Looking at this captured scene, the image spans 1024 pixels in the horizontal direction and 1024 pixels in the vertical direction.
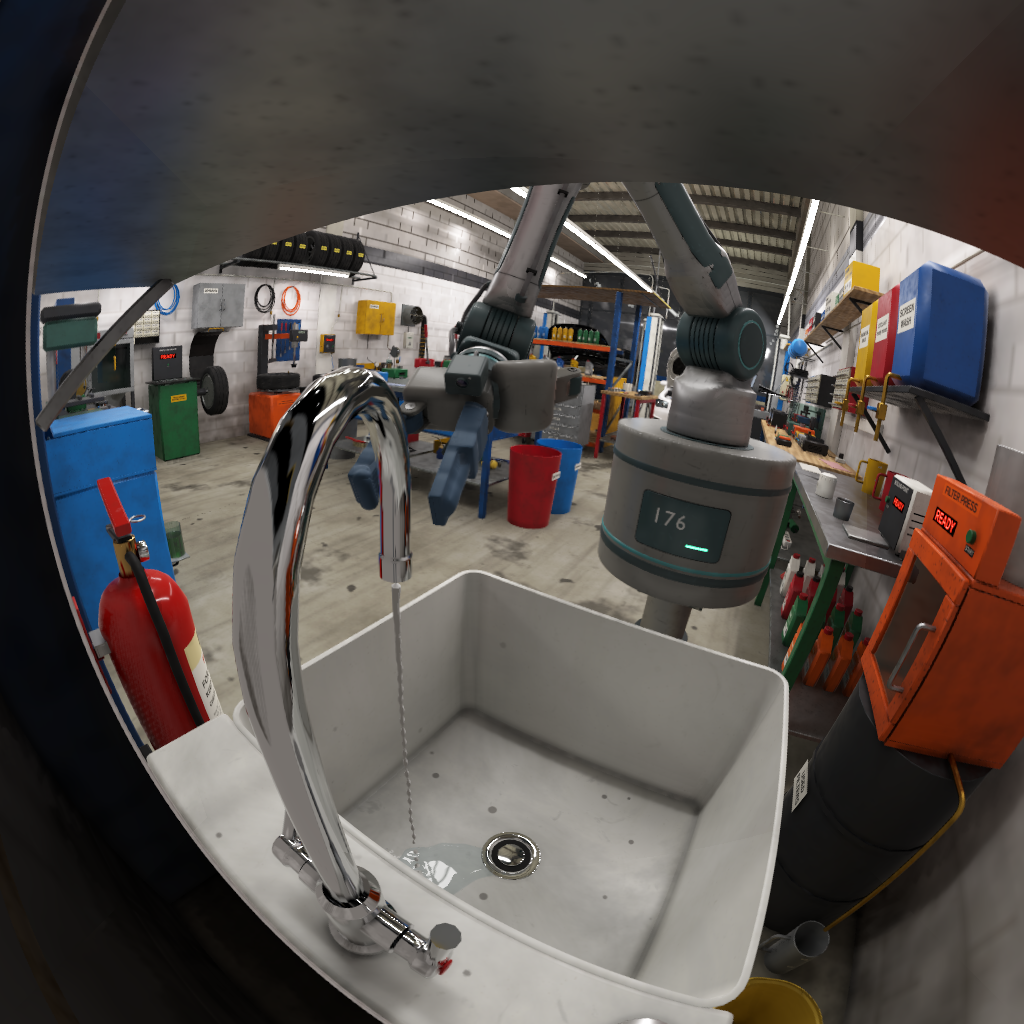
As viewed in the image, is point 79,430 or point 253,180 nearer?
point 253,180

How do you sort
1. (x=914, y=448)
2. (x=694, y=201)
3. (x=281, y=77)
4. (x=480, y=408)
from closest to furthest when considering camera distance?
(x=281, y=77), (x=480, y=408), (x=914, y=448), (x=694, y=201)

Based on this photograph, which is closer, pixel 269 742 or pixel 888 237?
pixel 269 742

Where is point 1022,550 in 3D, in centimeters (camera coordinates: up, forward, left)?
(-6.6, 40.9, -87.2)

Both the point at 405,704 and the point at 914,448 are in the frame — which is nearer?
the point at 405,704

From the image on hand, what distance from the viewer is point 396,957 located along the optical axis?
199mm

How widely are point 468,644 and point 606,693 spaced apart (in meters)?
0.271

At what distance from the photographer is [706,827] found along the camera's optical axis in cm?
53.4

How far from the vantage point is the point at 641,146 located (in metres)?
0.099

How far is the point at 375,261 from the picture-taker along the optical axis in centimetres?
653.0

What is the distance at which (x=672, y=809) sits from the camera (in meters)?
0.639

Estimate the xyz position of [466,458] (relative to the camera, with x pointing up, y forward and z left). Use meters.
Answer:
(0.041, 0.346, 0.035)

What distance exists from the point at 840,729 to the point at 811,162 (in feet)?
3.529

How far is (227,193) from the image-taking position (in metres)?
0.133

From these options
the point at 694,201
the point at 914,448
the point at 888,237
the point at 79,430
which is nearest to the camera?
the point at 79,430

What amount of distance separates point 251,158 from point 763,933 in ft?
5.195

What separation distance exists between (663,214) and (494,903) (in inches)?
39.28

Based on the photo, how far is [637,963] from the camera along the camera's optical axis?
37.2 centimetres

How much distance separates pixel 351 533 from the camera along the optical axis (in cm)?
290.3

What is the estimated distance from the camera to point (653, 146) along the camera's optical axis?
9.8 centimetres

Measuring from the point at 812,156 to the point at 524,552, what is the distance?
2.857 metres

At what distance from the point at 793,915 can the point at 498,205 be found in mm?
11012

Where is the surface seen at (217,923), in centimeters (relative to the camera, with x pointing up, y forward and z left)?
(-101.8, 60.6, 72.9)
